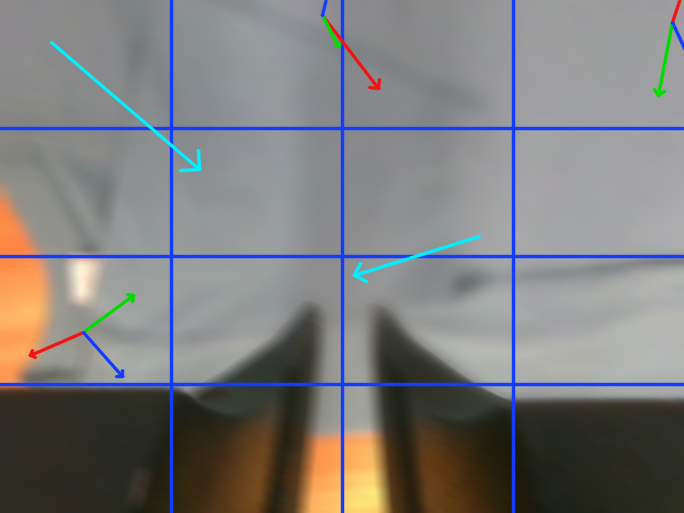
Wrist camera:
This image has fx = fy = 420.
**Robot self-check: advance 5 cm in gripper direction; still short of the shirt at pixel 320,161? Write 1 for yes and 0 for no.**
1

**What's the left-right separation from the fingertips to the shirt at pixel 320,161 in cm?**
left: 1.6

